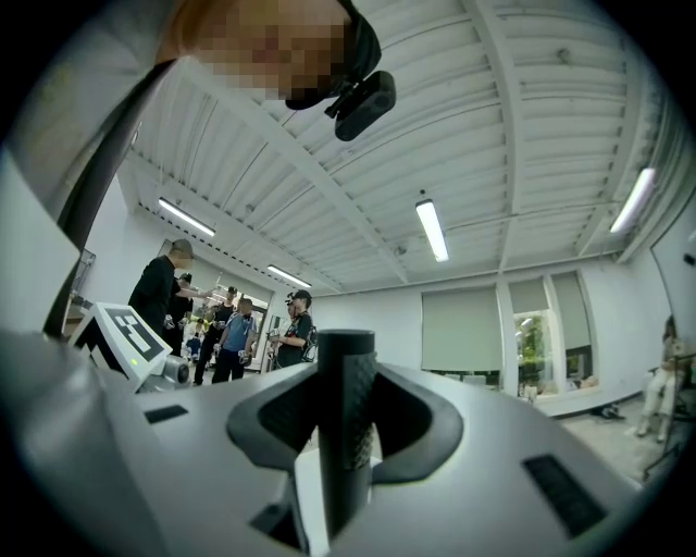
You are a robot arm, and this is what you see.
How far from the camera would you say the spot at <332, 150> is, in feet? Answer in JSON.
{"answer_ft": 4.6}
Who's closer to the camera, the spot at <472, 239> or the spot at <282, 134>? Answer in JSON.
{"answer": "spot at <282, 134>"}
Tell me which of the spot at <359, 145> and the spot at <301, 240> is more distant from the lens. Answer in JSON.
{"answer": "spot at <301, 240>"}
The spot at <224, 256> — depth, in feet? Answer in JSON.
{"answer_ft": 12.4}
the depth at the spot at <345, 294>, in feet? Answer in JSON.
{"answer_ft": 15.0}
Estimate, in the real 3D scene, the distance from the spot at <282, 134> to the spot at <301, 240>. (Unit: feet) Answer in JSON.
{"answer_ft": 6.1}
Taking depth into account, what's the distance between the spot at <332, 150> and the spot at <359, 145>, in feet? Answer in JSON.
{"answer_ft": 0.9}
